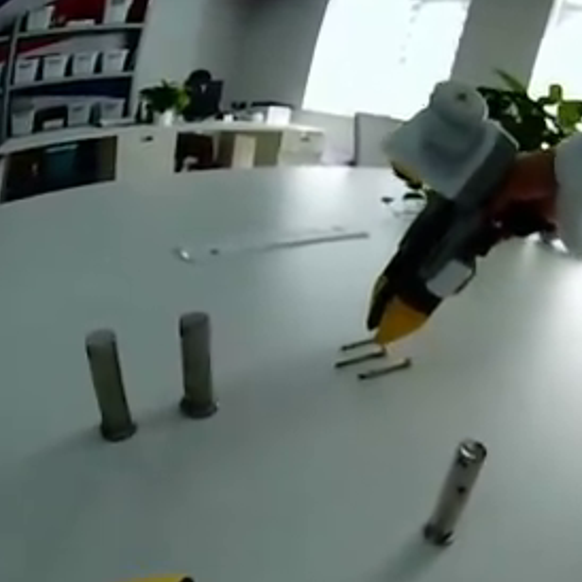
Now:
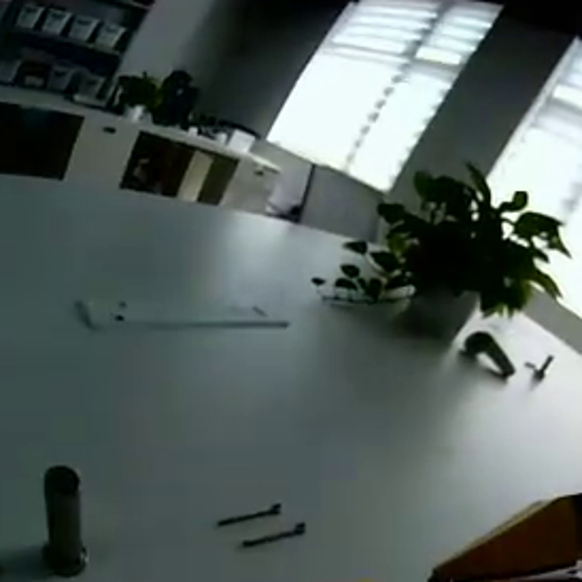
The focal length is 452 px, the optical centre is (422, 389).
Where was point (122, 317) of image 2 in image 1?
[216, 251]
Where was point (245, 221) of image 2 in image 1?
[305, 172]
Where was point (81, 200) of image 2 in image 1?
[142, 186]
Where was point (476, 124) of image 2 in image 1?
[504, 43]
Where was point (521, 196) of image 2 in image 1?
[556, 89]
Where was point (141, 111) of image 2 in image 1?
[171, 115]
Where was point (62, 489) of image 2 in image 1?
[197, 326]
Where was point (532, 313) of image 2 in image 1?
out of view
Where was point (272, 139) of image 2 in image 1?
[308, 106]
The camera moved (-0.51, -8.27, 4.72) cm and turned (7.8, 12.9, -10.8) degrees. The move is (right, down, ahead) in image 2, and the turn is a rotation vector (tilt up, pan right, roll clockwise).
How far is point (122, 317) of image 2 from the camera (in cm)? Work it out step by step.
Match in image 1: (216, 251)
Lens distortion: too large to triangulate
Estimated depth ≈ 40.2 cm
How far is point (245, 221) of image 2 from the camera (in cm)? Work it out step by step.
Match in image 1: (305, 172)
Lens distortion: too large to triangulate
Estimated depth ≈ 100.5 cm
